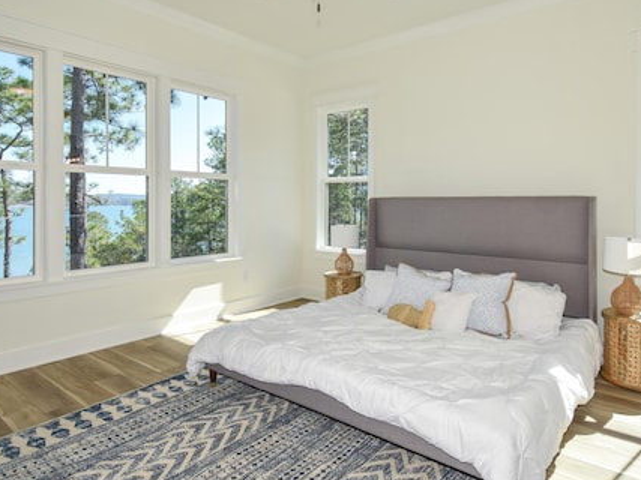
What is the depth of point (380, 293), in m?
3.64
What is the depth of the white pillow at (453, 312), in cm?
300.0
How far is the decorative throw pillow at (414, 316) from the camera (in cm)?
310.0
